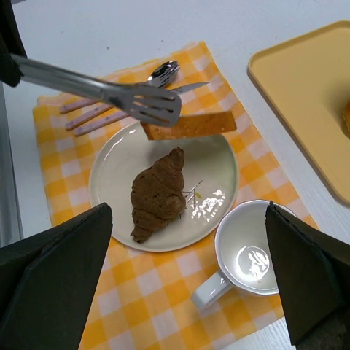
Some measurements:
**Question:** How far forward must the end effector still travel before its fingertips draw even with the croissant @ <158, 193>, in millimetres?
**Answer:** About 120 mm

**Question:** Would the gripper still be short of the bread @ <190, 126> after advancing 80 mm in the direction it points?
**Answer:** Yes

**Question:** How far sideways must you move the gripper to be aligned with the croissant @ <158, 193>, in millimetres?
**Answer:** Left: 44 mm

